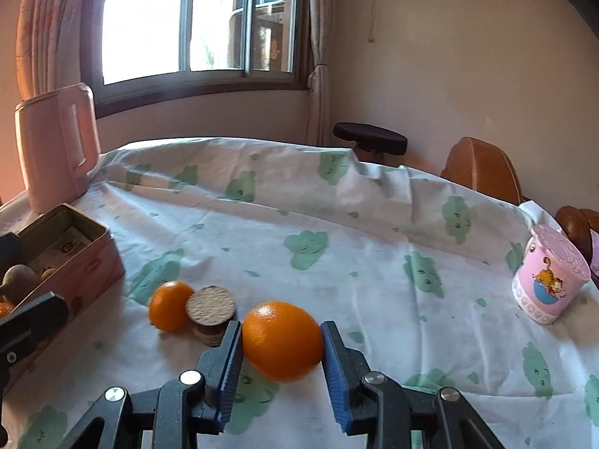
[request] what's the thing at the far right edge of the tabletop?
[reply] It's a pink cup-shaped container with a cartoon picture on its side.
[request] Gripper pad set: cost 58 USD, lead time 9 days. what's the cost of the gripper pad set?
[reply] The gripper pad set costs 58 USD.
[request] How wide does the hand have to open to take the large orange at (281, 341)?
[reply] 34 mm
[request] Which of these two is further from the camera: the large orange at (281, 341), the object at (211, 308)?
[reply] the object at (211, 308)
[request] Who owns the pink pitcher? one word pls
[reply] Unknown
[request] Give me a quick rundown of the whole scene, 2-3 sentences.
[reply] A black two-jaw gripper is over a table covered in a white cloth with green printed shapes. Several household items are spread around, including orange fruit, a pink pitcher and an open box. Behind the table there's a window with curtains and some brown seating.
